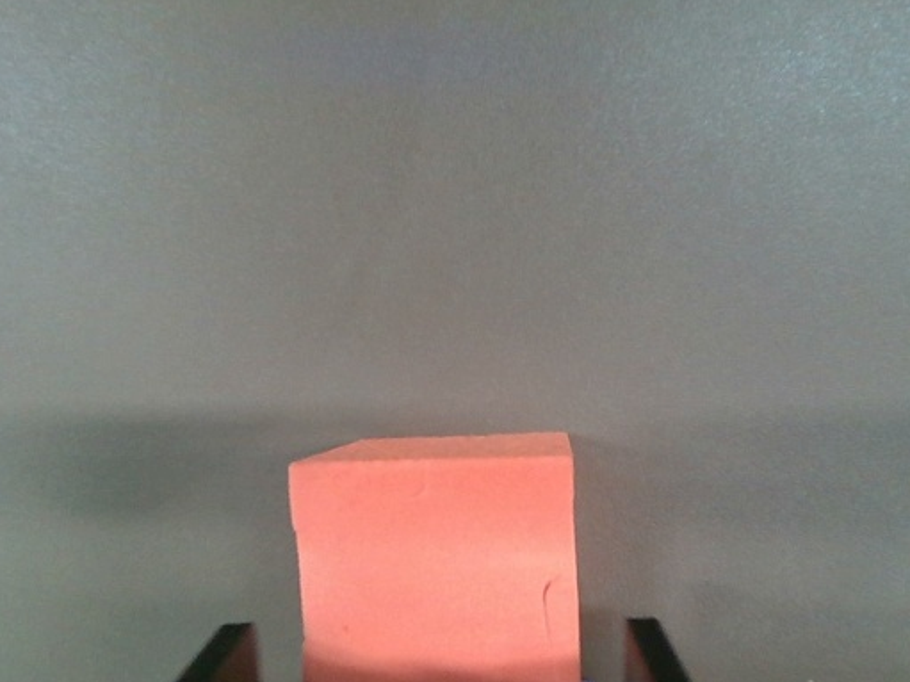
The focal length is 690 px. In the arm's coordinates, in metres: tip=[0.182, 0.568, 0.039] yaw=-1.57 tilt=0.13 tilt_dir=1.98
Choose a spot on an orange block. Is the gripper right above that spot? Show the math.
Orange block: pixel (435, 597)
Going straight down, the gripper lands at: (443, 634)
Offset right in the picture ≈ 0.002 m
Offset up in the picture ≈ 0.020 m
Picture right, in the arm's axes = (cos(yaw), sin(yaw)) = (cos(-1.57), sin(-1.57)) = (0.001, -1.000)
Picture up, in the arm's axes = (-sin(yaw), cos(yaw)) = (1.000, 0.001)
Move = offset right × picture right + offset up × picture up = 0.002 × (0.001, -1.000) + 0.020 × (1.000, 0.001) = (0.020, -0.002) m
Goal = tip + move = (0.182, 0.568) + (0.020, -0.002) = (0.202, 0.566) m
Length of the move = √(0.020² + (-0.002)²) = 0.02010 m
Lined up (within 0.02 m)? 0.02010 ≥ 0.02, so no
